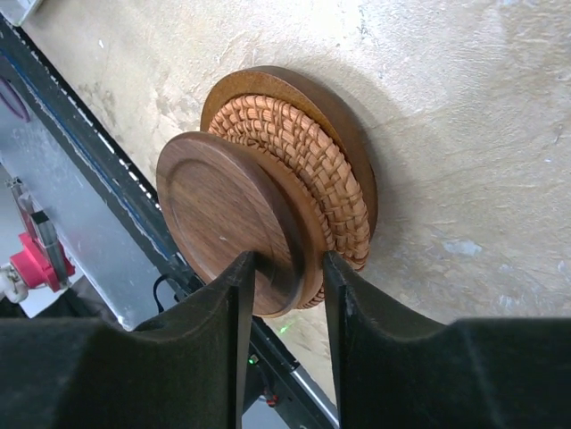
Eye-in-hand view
Question: What's the z-distance of the surface at (317, 33) from the camera?
A. 117.7 cm
B. 59.0 cm
C. 14.8 cm
D. 29.5 cm
Answer: C

Question: How far do you reckon the surface at (99, 39) is from the surface at (424, 91)?
A. 15.2 cm
B. 46.2 cm
C. 26.5 cm
Answer: C

Question: What depth would a depth sensor at the camera report for the surface at (99, 39)?
A. 27.4 cm
B. 12.6 cm
Answer: A

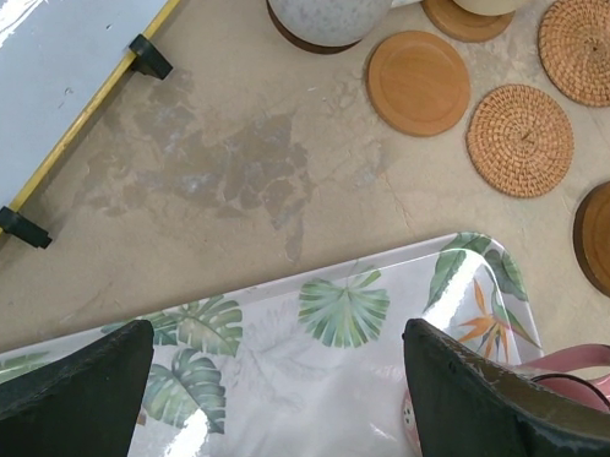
Question: What's the z-distance of the surface at (325, 11) from the camera?
A. 112.6 cm
B. 60.7 cm
C. 32.7 cm
D. 208.8 cm
Answer: C

Question: How far do you reckon the surface at (507, 249) is from the surface at (336, 104)?
A. 11.2 cm
B. 18.6 cm
Answer: B

Question: What depth would a depth sensor at the camera report for the surface at (485, 304)?
A. 81.1 cm
B. 38.3 cm
Answer: B

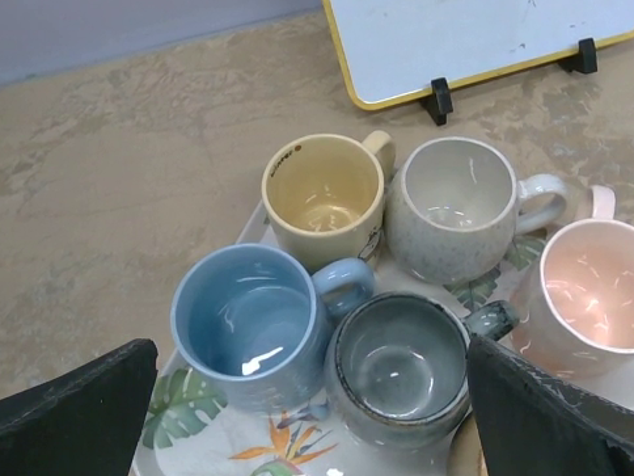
Question: What's the z-distance of the surface at (591, 317) from the camera?
A. 60.5 cm
B. 35.4 cm
Answer: B

Question: How far do you reckon the surface at (620, 265) is from the surface at (223, 366)?
A. 57.7 cm
B. 13.8 cm
C. 28.2 cm
Answer: C

Question: What depth would a depth sensor at the camera report for the surface at (620, 265)?
A. 63.3 cm
B. 17.2 cm
C. 33.0 cm
D. 9.0 cm
Answer: C

